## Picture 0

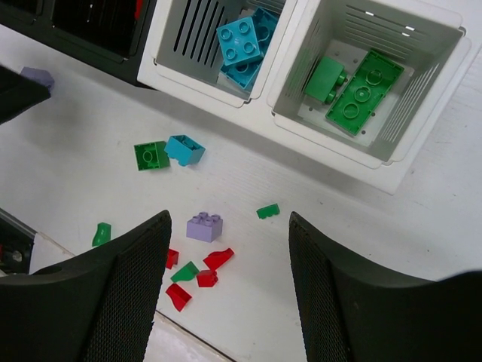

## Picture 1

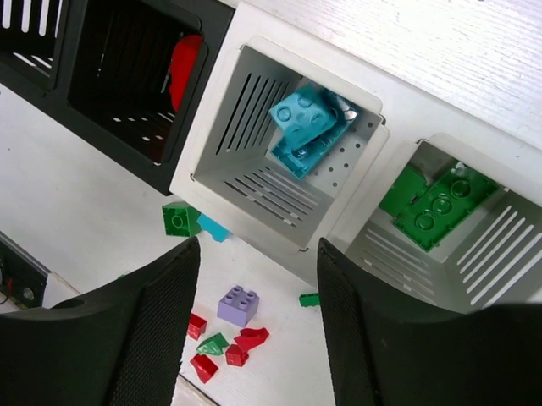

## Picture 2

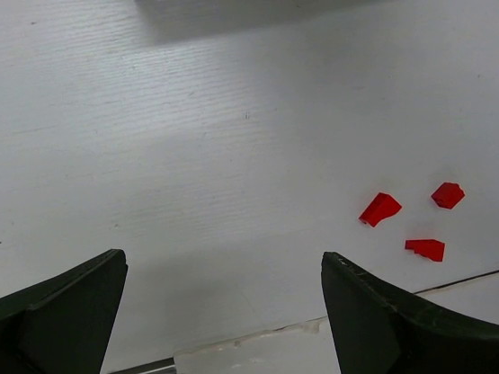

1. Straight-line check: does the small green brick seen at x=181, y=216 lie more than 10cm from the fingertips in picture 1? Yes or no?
Yes.
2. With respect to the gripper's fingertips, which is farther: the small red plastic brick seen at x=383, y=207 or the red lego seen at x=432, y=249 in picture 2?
red lego
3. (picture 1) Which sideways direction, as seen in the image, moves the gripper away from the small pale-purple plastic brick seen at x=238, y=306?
right
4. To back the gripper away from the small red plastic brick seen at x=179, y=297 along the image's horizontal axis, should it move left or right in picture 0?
right
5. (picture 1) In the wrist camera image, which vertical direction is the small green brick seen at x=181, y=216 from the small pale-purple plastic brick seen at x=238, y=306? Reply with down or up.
up
